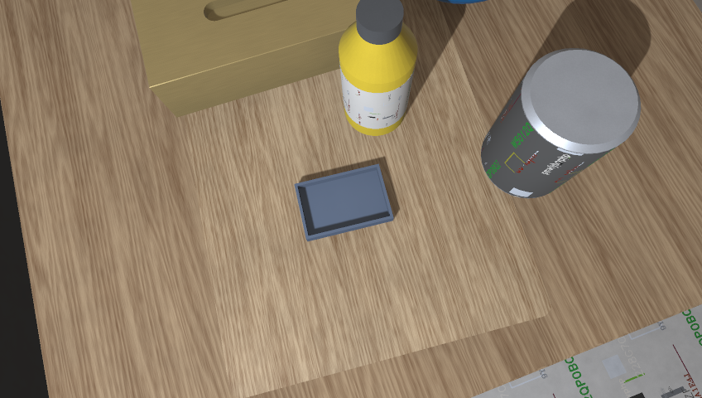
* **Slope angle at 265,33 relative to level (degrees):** 0
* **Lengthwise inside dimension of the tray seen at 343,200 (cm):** 6.9
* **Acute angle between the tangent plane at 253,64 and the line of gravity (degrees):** 0
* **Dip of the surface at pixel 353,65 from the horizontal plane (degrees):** 59
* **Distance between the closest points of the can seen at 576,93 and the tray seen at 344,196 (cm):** 8.6
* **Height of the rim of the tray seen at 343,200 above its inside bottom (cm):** 0.8
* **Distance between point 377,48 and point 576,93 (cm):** 12.9
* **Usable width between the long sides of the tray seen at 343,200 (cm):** 4.4
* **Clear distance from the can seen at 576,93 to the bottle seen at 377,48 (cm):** 7.2
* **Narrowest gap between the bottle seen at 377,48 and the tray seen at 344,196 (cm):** 3.0
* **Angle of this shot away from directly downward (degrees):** 16
